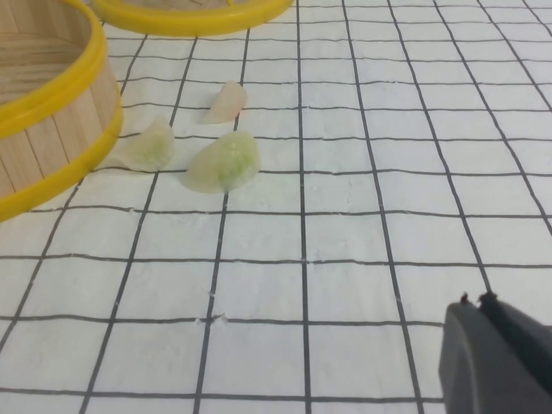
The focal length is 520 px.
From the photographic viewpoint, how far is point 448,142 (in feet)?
1.213

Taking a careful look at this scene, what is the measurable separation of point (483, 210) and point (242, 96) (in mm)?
204

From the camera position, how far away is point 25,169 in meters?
0.309

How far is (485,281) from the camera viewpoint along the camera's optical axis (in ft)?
0.902

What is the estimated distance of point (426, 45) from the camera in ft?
1.592

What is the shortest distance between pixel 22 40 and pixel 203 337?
30.5 cm

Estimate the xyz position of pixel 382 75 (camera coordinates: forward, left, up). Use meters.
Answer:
(0.444, -0.090, 0.111)

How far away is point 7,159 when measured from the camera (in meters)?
0.297

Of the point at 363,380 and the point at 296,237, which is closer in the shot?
the point at 363,380

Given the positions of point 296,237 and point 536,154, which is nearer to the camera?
point 296,237

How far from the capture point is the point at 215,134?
0.382 metres

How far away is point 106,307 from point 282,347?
3.66 inches

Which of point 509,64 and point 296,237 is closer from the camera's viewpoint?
point 296,237

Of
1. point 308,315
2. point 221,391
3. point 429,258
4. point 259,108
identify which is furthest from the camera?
point 259,108

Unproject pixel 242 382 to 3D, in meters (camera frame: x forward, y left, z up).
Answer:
(0.233, 0.015, -0.079)

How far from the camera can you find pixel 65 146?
326 millimetres

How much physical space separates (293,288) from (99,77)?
0.636 feet

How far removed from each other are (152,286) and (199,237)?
4.2 cm

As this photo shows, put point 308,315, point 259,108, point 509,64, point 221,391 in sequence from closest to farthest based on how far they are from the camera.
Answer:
point 221,391 → point 308,315 → point 259,108 → point 509,64

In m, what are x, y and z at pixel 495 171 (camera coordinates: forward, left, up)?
(0.345, -0.144, 0.023)

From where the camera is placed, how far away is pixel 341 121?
392mm

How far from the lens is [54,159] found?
322 millimetres
